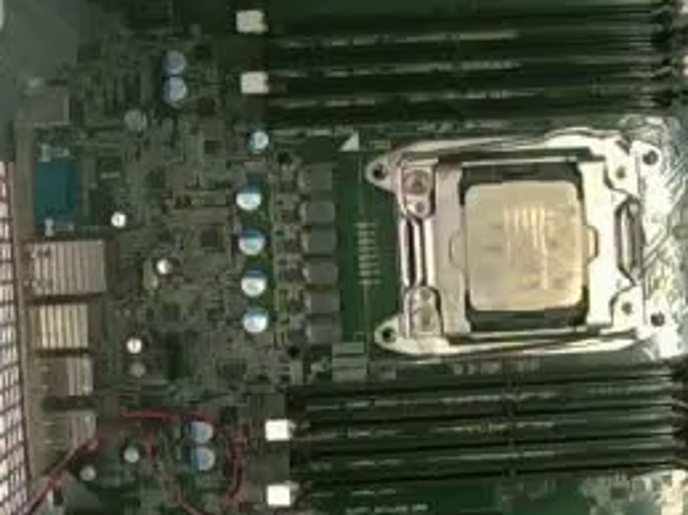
Is the square silver processor chip at pixel [524, 226] more than 2 centimeters wide, edge to edge? Yes or no?
yes
Checking: how far is the square silver processor chip at pixel [524, 226] from my camera right now?
35 centimeters
